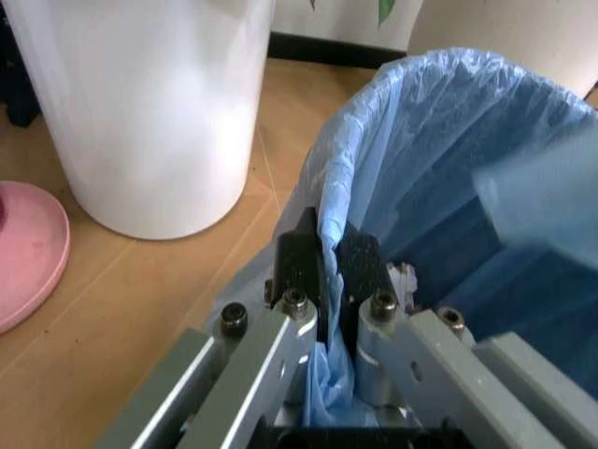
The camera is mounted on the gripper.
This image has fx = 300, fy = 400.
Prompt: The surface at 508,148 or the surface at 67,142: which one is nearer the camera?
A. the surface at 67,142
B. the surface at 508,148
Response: B

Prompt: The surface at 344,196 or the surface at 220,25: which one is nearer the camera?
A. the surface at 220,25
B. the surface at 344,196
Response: B

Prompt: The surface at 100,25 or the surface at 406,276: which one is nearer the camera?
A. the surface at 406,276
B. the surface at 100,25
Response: A

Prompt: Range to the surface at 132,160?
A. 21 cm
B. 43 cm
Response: B

